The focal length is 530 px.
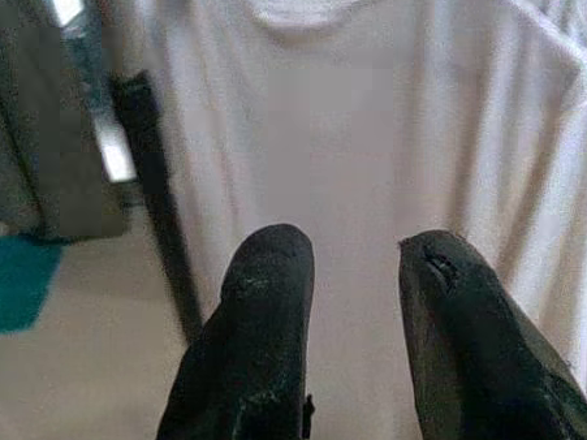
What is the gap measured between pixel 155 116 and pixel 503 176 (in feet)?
0.710

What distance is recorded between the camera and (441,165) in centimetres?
31.2

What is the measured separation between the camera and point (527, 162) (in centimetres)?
26.6

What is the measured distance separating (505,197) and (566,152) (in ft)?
0.144

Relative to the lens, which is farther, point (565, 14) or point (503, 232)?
point (565, 14)

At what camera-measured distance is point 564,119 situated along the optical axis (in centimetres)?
24.5

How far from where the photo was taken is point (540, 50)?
24.2cm

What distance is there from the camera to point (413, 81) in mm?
298

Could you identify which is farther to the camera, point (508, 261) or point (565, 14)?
point (565, 14)

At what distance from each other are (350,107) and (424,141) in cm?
5.3

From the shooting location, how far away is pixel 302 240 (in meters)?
0.119

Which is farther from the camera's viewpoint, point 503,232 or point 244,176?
point 244,176

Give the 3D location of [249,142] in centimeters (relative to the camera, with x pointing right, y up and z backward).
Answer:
(-3.3, 5.8, -40.4)

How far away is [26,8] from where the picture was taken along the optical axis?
108.0cm

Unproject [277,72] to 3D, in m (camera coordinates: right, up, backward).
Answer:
(-0.010, 0.098, -0.353)

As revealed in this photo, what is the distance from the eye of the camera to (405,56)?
293mm

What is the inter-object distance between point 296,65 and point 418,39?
0.088m

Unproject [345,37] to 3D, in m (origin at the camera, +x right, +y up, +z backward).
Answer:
(0.031, 0.107, -0.310)

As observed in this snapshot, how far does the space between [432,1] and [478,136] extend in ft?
0.242

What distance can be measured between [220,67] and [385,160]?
0.451ft

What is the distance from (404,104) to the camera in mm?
310
